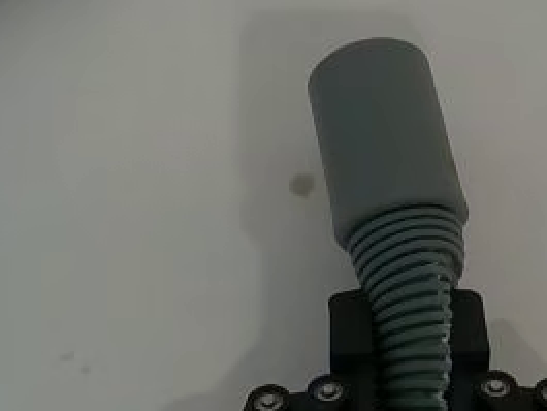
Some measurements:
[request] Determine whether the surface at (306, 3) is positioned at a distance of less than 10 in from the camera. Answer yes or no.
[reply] Yes
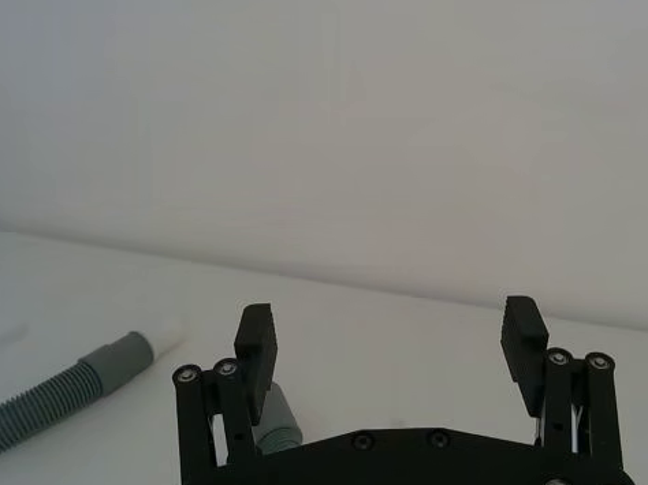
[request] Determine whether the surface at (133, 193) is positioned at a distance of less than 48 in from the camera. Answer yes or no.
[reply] Yes
